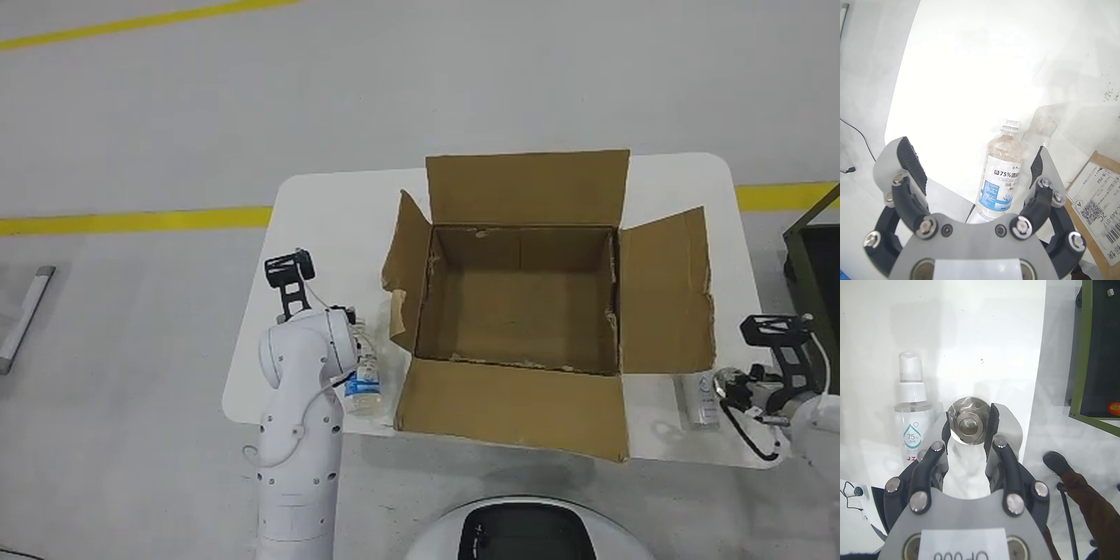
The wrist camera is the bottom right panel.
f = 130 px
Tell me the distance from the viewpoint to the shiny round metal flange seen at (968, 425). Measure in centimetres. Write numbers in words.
Thirteen centimetres.
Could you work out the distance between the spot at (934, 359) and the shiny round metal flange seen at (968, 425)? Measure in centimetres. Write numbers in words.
Eight centimetres.
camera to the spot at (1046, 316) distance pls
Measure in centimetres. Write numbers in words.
Sixty-two centimetres.
